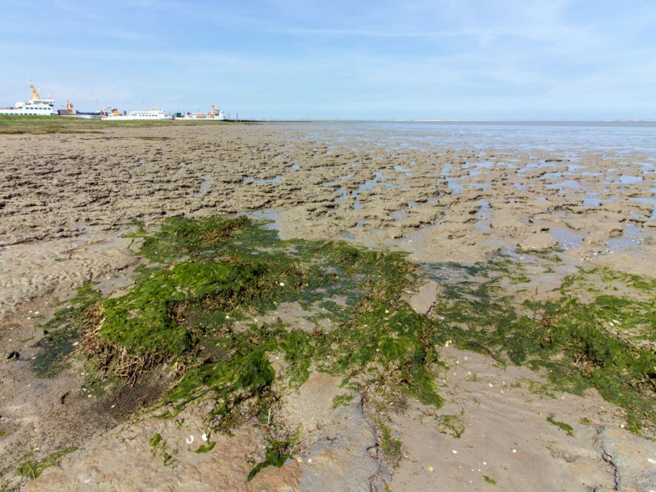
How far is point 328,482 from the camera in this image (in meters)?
2.87

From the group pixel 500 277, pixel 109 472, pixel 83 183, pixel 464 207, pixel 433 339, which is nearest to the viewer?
pixel 109 472

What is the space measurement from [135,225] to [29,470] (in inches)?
258

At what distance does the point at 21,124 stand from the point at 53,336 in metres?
54.1

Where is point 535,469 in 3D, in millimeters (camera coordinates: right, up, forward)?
(1637, -1763, 3011)

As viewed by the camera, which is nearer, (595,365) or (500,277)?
(595,365)

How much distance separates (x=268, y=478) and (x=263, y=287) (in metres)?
3.20

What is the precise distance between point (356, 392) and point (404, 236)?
501cm

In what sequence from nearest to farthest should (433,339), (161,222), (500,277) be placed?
(433,339)
(500,277)
(161,222)

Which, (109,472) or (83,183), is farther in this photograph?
(83,183)

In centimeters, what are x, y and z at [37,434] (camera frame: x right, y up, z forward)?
(-246, -160, 317)

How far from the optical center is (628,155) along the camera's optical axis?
23185 millimetres

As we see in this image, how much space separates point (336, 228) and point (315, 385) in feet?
16.9

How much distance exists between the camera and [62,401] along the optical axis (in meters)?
3.57

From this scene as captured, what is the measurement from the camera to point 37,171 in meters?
14.9

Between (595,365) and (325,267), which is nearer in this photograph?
(595,365)

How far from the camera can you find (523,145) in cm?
3147

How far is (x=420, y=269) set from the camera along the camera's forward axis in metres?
6.69

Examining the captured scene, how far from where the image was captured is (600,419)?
11.5 ft

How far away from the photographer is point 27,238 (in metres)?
7.51

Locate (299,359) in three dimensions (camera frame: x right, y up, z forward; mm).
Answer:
(-317, -1282, 4262)

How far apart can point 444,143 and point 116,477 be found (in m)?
34.9

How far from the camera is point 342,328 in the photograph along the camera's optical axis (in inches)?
193
